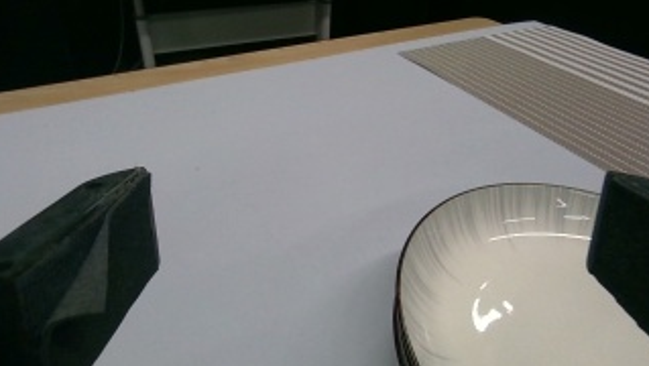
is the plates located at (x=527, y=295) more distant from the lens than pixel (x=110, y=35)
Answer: No.
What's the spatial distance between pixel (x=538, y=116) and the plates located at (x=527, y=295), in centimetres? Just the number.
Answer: 23.8
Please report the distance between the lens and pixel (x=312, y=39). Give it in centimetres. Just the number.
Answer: 195.1
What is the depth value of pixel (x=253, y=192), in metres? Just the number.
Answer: 0.311
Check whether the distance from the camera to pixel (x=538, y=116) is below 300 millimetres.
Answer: No.
